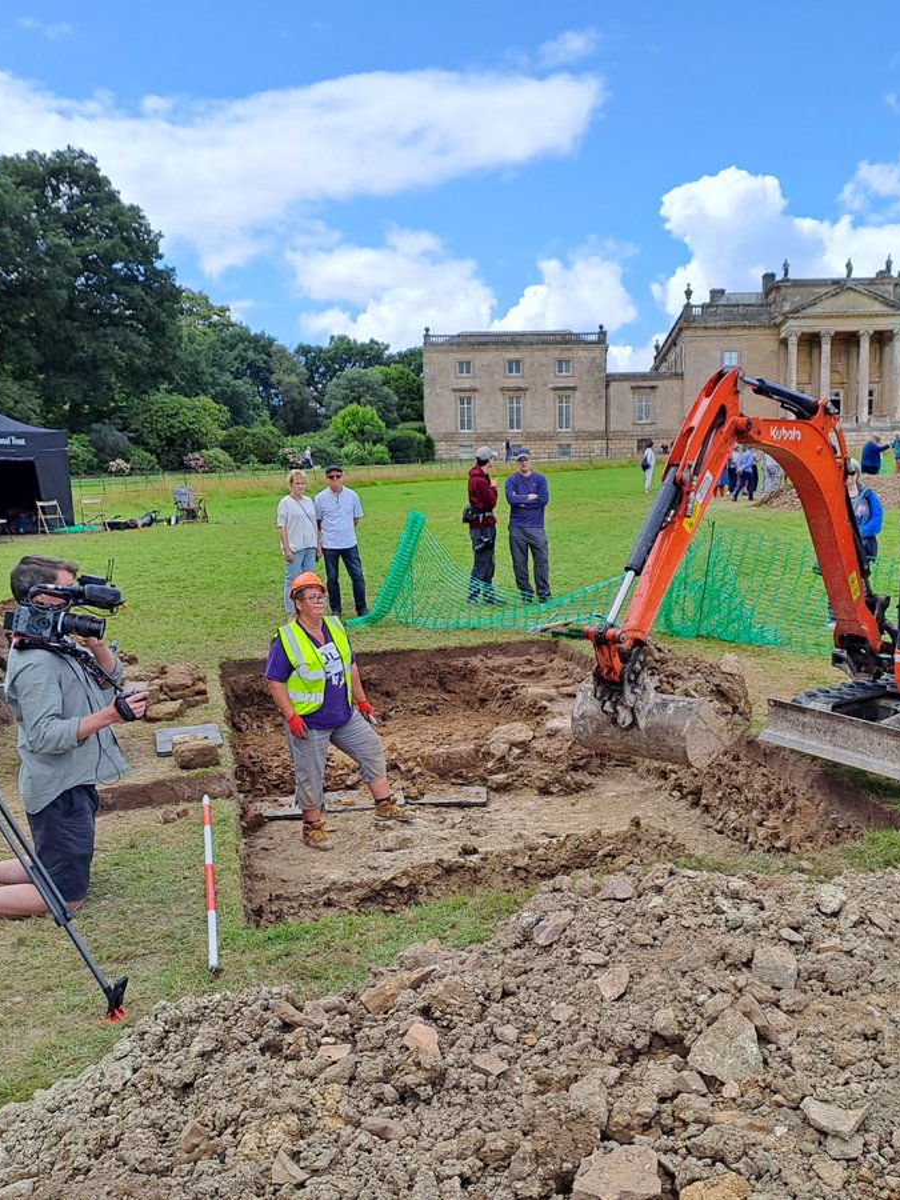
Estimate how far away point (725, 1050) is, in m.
3.07
